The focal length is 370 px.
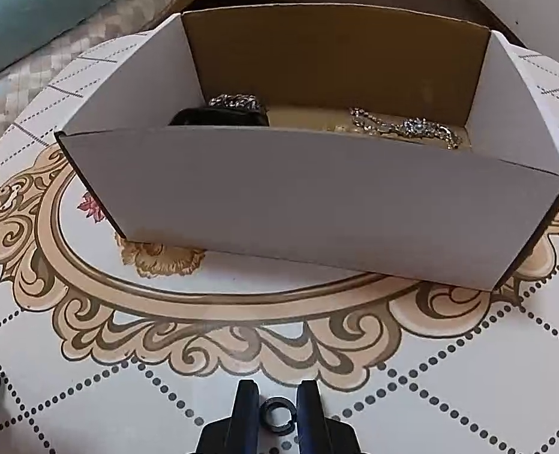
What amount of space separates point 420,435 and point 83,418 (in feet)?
0.434

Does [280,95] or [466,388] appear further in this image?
[280,95]

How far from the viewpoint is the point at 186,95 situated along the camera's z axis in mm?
210

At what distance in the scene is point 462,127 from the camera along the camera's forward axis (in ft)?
0.666

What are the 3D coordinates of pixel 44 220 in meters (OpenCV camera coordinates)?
(-0.143, -0.010, 0.194)

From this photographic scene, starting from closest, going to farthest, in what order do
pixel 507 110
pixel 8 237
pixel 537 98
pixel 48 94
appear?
1. pixel 537 98
2. pixel 507 110
3. pixel 8 237
4. pixel 48 94

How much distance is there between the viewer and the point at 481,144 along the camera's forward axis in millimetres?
172

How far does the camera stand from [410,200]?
0.111m

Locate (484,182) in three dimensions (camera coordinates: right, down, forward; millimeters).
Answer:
(59, -16, 97)

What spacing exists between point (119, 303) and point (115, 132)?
78 millimetres

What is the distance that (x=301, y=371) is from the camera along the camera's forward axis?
12.7 centimetres

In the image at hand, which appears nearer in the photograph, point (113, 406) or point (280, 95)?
point (113, 406)

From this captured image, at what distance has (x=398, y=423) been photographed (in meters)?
0.111

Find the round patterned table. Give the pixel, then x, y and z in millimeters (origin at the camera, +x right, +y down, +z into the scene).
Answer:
(550, 430), at (107, 72, 99)

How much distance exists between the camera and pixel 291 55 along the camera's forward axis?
0.198m

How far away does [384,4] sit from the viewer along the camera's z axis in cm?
154.8

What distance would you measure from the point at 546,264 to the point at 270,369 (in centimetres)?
13.9

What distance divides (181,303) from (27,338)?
8.6 centimetres
